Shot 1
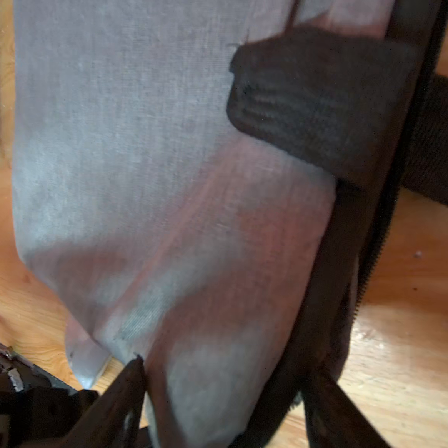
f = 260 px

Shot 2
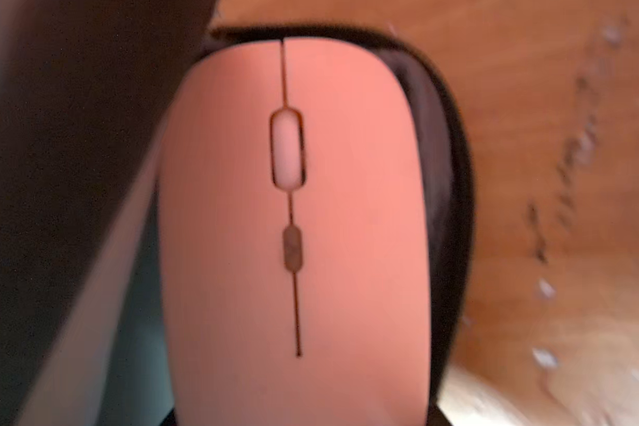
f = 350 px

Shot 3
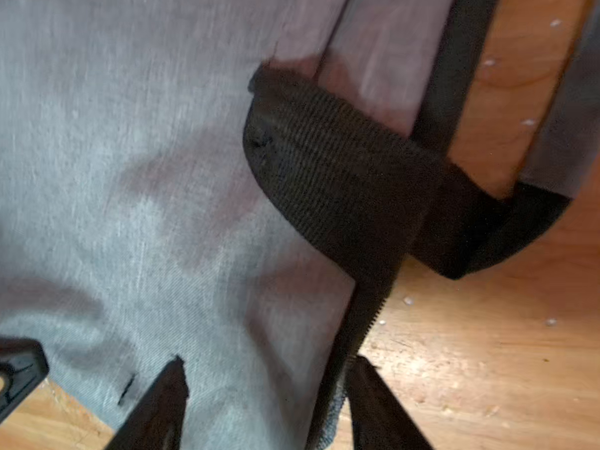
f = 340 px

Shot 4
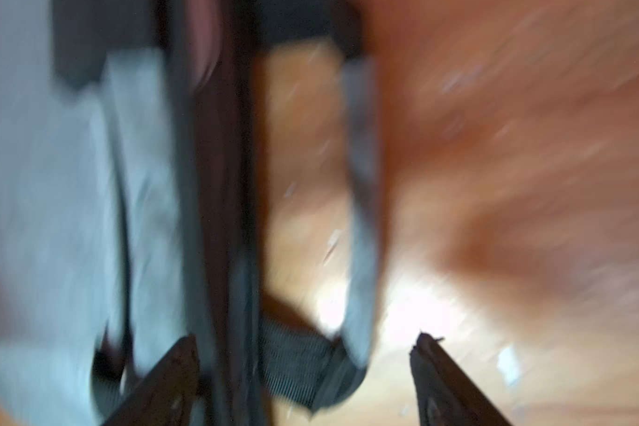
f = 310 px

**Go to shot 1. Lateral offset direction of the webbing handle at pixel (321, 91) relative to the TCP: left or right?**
Right

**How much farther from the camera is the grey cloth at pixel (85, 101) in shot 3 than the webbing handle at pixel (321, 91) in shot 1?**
57 mm

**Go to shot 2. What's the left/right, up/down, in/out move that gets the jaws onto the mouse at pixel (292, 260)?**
Left: 4 mm; up: 50 mm; back: 5 mm

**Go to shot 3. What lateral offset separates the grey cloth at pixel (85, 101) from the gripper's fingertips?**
Left: 77 mm

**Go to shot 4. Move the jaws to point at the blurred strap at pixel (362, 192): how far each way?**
Right: 20 mm; up: 28 mm

